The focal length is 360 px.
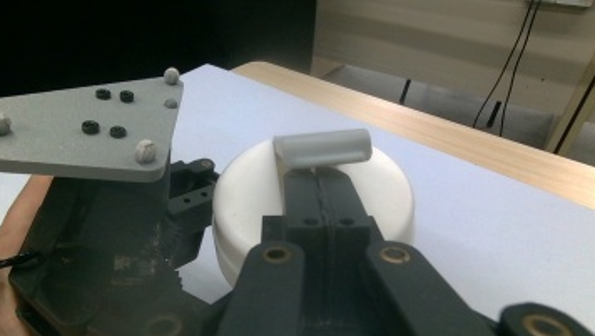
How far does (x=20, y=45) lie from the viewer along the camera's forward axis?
59.9 centimetres

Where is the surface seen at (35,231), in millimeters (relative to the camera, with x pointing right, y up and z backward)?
(-78, -19, -104)

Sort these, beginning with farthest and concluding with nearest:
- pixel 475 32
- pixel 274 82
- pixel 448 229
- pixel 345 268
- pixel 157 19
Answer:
pixel 475 32
pixel 157 19
pixel 274 82
pixel 448 229
pixel 345 268

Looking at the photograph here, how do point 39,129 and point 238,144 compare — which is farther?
point 238,144

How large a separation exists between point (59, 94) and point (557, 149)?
5.129 feet

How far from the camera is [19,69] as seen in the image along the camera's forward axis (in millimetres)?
609

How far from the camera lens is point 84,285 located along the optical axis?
0.112 metres

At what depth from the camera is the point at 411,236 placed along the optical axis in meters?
0.126

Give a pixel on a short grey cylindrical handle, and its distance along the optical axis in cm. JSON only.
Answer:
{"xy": [323, 147], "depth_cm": 11.3}

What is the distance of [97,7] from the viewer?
0.680 m

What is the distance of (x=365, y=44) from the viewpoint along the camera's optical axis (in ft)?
4.954

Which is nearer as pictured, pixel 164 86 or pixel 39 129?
pixel 39 129

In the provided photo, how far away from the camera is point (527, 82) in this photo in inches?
49.50

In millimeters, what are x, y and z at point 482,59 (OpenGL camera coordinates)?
(635, 374, -1284)

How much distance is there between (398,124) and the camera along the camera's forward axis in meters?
0.444

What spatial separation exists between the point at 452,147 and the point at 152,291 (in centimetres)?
36.1

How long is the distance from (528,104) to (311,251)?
4.807ft

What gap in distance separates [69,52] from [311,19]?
0.848 m
